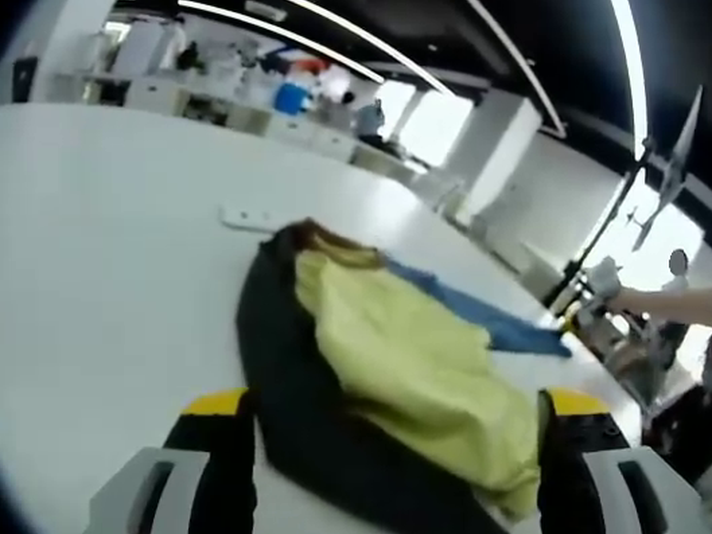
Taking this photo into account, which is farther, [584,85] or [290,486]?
[584,85]

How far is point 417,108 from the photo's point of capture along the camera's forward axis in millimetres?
5265

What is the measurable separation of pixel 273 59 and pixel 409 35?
280.6 cm

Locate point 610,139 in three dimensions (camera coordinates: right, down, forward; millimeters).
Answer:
(3588, -1936, 2595)

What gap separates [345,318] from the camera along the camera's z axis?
22.5 centimetres

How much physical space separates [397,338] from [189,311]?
186 millimetres

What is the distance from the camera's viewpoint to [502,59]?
2.73 m

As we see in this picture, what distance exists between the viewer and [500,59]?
9.034 feet

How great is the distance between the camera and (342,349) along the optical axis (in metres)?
0.18

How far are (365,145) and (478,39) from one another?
2.34m

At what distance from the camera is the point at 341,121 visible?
3627mm

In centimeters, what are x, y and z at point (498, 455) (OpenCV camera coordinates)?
(9.3, 13.0, 14.7)

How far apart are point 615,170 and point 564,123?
1.12 metres

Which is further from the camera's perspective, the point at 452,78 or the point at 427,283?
the point at 452,78

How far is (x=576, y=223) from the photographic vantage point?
11.050 feet

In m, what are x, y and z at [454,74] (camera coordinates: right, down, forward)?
(1.631, -3.489, 4.081)

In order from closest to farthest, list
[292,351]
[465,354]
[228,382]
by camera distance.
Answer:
[228,382] → [292,351] → [465,354]

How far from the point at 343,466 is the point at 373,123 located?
15.560 ft

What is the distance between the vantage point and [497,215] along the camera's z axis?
4.36 m

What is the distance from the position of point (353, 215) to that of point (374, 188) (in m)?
0.33

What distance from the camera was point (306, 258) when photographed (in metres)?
0.29

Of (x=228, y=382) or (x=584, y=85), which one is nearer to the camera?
(x=228, y=382)

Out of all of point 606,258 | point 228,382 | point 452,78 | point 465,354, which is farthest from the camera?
point 452,78
